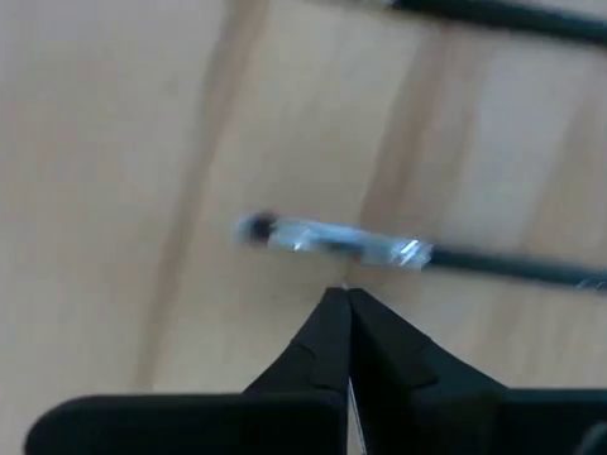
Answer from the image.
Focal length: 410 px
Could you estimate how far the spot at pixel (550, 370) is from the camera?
Somewhere near 0.123 m.

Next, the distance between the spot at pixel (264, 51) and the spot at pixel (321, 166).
Somewhere around 0.031 m.

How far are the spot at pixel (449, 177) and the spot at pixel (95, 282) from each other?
Around 0.098 m, point to point.

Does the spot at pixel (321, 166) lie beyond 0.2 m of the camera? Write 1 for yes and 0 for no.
0

